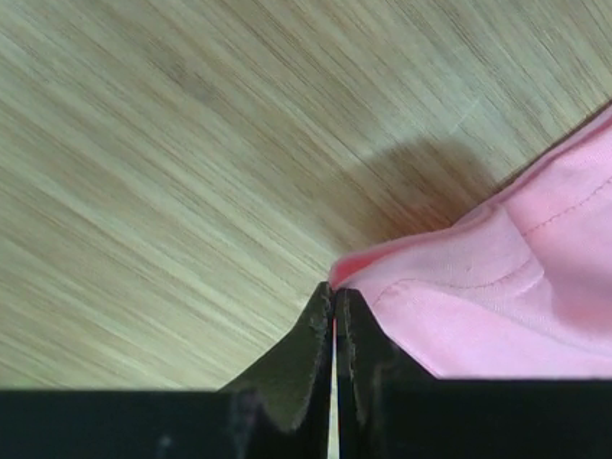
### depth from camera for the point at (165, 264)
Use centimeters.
17.5 centimeters

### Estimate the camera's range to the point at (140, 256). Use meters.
0.173 meters

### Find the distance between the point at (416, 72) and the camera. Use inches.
5.5 inches

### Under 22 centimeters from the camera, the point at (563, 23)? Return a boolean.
True

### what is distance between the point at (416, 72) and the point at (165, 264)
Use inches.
3.6 inches

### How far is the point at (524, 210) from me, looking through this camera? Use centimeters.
16.0 centimeters

